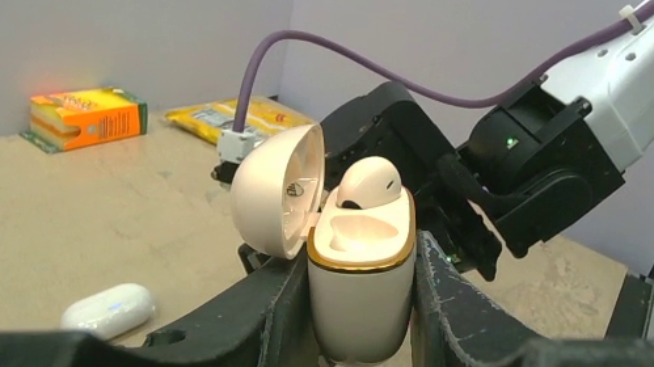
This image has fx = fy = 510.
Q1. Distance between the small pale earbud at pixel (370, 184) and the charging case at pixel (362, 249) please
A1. My estimate is 2 centimeters.

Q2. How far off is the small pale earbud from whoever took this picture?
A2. 12 centimeters.

